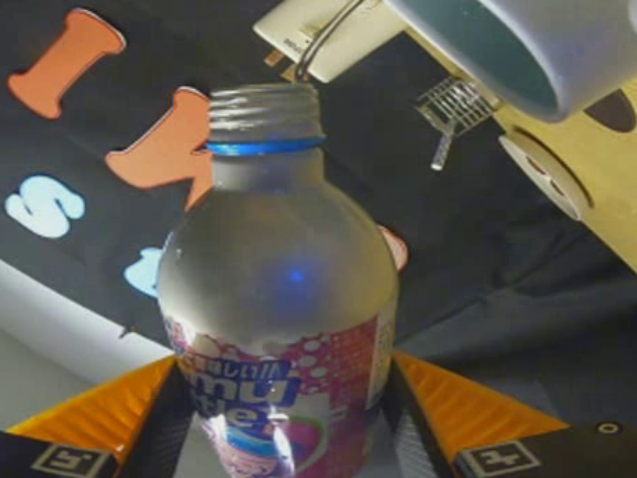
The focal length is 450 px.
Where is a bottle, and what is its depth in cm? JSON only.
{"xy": [278, 275], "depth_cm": 9.9}
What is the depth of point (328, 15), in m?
0.46
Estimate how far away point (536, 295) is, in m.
1.07
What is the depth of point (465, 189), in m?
1.02
